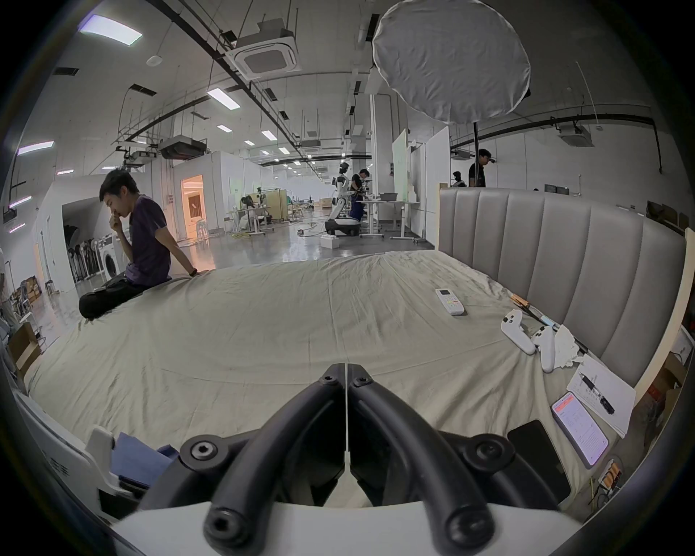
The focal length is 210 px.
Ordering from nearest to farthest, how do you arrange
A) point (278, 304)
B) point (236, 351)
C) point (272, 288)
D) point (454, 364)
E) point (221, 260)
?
point (454, 364) → point (236, 351) → point (278, 304) → point (272, 288) → point (221, 260)

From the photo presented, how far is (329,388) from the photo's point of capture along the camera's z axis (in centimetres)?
8.3

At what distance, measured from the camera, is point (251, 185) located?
5.877 m

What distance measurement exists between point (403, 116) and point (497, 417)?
6594 millimetres

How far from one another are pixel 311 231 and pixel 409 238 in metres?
2.358

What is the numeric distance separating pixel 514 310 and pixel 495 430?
32.8 centimetres

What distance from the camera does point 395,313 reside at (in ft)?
1.732

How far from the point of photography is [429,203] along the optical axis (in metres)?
3.095

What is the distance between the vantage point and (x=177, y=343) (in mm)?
399

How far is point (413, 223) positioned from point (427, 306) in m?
3.812

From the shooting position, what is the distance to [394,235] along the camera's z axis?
4.106 m

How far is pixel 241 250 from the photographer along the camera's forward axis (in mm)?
3718

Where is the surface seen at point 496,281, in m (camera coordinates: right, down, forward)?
(0.563, 0.010, 0.647)

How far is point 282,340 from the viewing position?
1.443 ft

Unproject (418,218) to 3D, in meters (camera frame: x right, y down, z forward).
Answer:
(1.351, -1.140, 3.677)

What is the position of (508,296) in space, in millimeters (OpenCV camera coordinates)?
(542, 60, 552)

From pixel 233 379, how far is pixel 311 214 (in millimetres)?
5924

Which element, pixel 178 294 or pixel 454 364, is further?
pixel 178 294

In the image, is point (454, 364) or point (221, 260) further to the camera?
point (221, 260)

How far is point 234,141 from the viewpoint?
5.164 m

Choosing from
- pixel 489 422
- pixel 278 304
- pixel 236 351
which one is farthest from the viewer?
pixel 278 304

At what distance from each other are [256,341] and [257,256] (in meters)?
3.203

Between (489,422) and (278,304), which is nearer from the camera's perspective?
(489,422)
